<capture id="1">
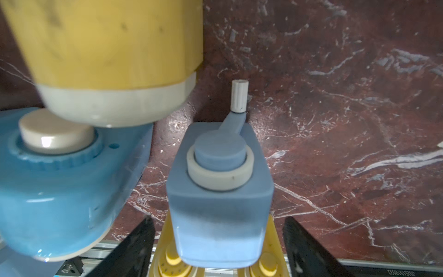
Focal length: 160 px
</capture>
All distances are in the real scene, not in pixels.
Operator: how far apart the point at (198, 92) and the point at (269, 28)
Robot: approx 6.6 cm
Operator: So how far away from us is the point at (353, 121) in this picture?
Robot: The depth is 13.5 cm.
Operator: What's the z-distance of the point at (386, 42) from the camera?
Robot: Somewhere near 10.8 cm.
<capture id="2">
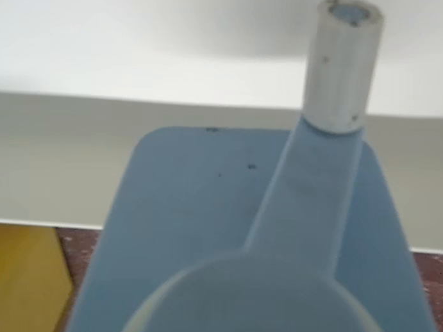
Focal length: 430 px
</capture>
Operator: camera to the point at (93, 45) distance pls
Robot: 16.8 cm, roughly.
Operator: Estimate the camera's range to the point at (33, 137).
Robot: 18.3 cm from the camera.
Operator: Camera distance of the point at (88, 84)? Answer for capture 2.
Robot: Its depth is about 17.9 cm.
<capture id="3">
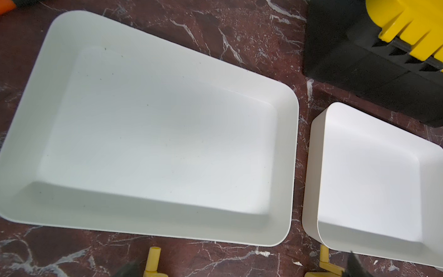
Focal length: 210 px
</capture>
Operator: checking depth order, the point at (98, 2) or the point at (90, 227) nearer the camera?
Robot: The point at (90, 227) is nearer.
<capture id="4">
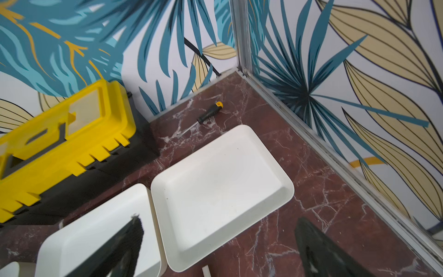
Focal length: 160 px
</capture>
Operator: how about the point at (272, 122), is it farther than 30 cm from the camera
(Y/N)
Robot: Y
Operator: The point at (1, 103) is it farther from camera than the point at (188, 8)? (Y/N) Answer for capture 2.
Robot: Y
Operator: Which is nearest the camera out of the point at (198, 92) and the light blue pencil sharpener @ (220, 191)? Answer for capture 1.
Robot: It looks like the light blue pencil sharpener @ (220, 191) is nearer.
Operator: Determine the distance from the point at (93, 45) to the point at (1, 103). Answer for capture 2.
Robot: Roughly 4.9 cm.
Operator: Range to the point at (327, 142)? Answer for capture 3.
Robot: I'd say 31.6 cm.
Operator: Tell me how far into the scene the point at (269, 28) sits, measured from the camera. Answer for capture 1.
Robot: Its depth is about 10.5 cm.
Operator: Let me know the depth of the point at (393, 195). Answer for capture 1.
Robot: It's roughly 17.6 cm from the lens.
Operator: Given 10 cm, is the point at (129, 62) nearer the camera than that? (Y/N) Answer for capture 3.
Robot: N
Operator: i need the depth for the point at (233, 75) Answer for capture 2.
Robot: 16.9 cm.
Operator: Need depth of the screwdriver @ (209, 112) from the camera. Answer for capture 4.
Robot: I'd say 45.9 cm.
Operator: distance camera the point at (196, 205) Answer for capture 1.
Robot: It's 7.2 cm away.
